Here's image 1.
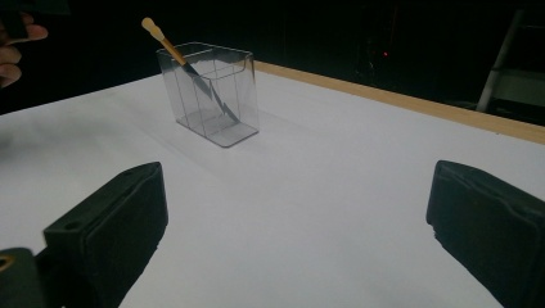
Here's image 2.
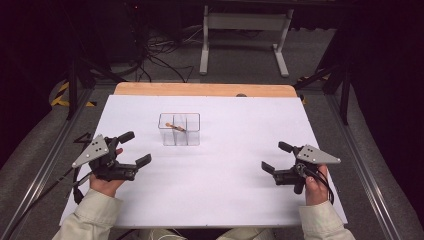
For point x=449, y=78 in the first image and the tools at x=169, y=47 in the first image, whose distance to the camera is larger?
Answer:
The more distant is point x=449, y=78 in the first image.
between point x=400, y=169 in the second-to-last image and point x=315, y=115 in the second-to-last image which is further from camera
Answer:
Point x=315, y=115 in the second-to-last image is the farther one.
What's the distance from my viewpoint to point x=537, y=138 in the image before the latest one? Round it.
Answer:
I'd estimate 35 centimeters.
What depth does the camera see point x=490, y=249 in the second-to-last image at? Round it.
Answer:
It's 7 centimeters away.
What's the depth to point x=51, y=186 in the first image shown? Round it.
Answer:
I'd estimate 29 centimeters.
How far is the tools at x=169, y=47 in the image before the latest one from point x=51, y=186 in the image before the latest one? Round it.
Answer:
About 20 centimeters, straight-line.
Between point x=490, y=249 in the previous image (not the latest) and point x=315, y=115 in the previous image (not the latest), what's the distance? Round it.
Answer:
approx 35 centimeters
